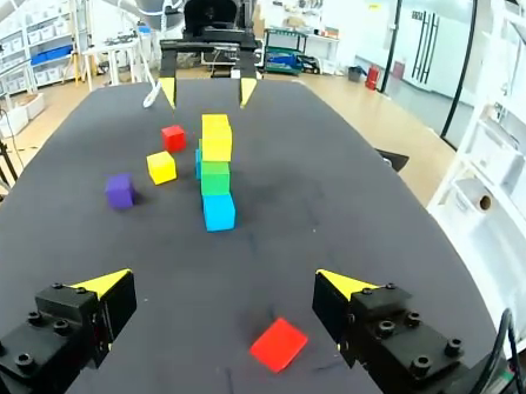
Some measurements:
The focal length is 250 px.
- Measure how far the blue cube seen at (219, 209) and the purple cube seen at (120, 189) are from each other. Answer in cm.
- 12.1 centimetres
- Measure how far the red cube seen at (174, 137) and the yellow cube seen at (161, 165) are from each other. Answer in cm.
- 8.1 centimetres
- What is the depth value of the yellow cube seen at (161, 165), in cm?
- 31.6 centimetres
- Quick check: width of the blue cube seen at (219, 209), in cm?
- 3.2 centimetres
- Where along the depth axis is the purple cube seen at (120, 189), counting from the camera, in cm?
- 27.3 centimetres
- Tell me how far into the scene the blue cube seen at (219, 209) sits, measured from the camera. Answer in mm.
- 261 millimetres
